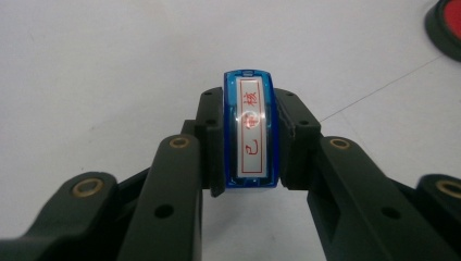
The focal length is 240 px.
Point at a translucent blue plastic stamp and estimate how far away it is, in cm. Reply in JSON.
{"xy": [250, 108], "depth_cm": 10.2}
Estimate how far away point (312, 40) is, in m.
0.198
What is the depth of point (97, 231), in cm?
5.2
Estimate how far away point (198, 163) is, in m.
0.070
